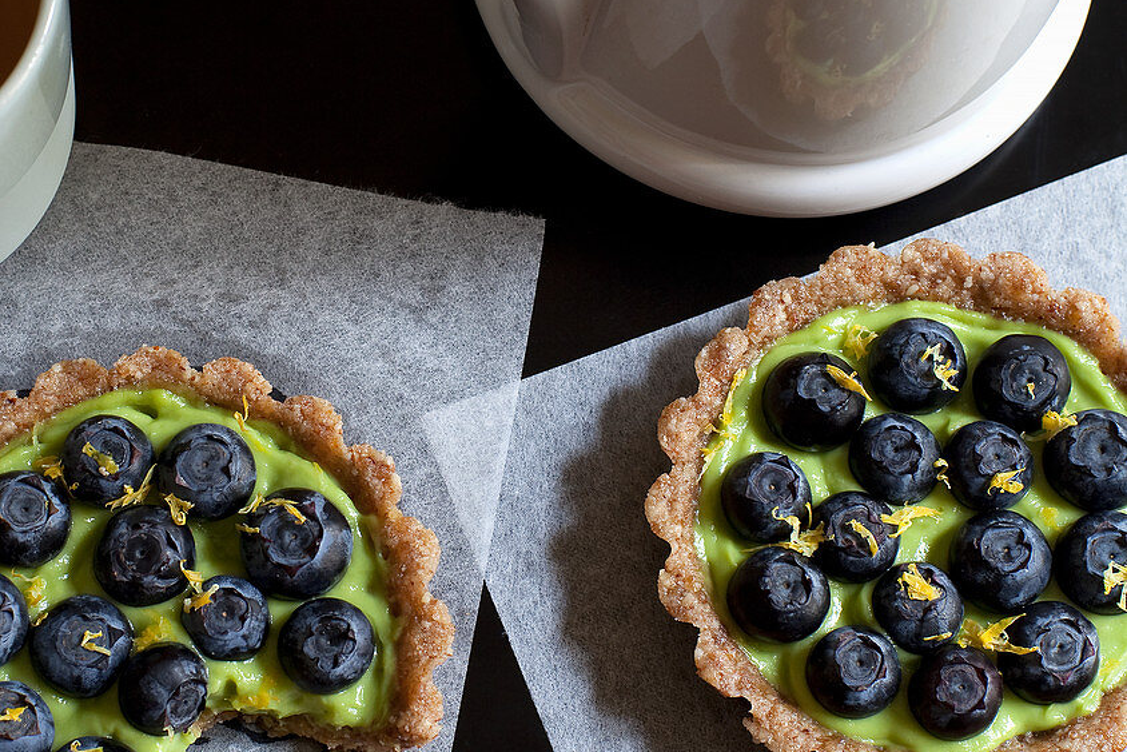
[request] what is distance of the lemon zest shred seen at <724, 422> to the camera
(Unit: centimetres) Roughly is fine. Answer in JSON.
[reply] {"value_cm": 41}
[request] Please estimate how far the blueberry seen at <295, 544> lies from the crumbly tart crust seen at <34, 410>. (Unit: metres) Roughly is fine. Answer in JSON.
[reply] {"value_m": 0.05}
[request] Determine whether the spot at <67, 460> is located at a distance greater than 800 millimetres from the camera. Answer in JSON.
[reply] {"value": false}
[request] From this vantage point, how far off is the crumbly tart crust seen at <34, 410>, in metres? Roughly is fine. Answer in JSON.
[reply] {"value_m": 0.41}
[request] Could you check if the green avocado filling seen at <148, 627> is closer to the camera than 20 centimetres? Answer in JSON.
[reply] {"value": false}
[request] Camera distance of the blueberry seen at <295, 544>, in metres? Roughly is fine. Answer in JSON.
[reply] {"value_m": 0.40}
